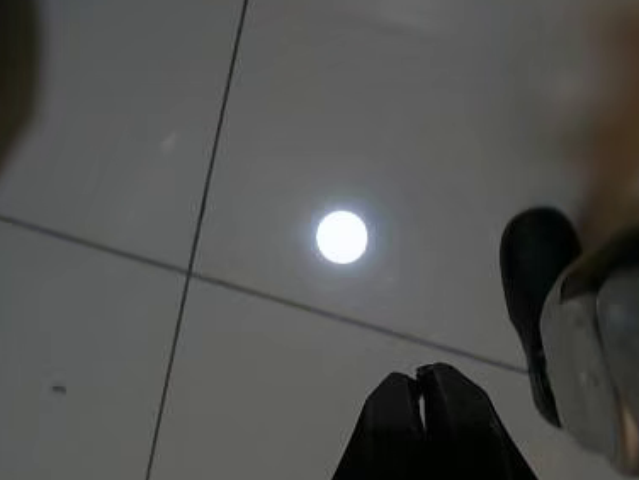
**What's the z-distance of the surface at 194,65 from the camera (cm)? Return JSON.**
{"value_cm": 61.9}

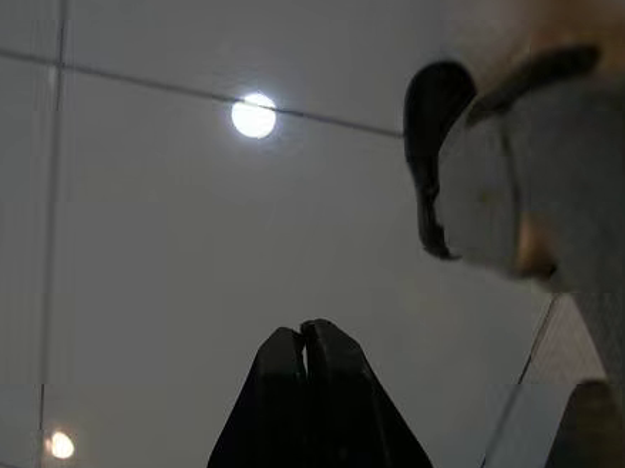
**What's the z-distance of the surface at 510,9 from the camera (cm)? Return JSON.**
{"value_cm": 56.8}

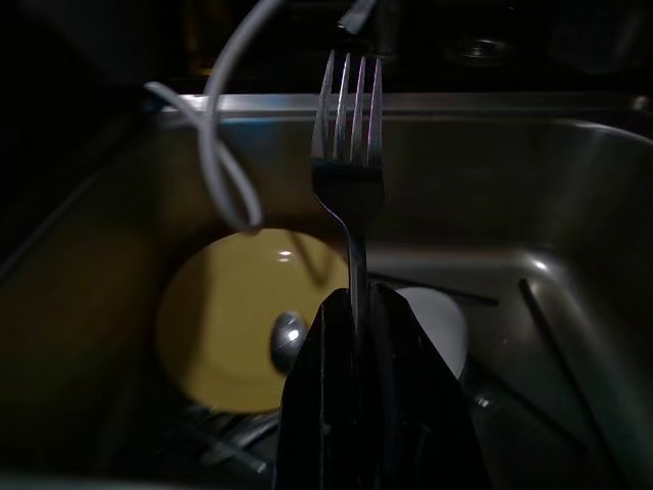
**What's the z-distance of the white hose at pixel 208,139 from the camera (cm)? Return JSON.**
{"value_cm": 30.8}

